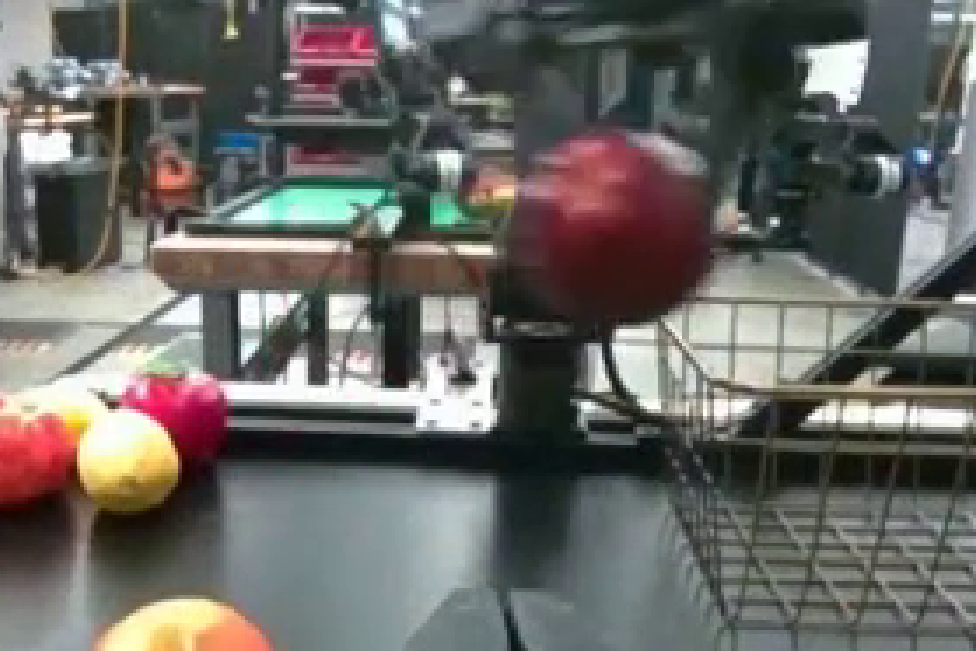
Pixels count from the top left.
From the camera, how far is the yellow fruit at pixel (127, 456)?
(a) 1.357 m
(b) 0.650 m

b

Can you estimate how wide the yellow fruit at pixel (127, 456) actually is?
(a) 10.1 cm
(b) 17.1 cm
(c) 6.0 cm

c

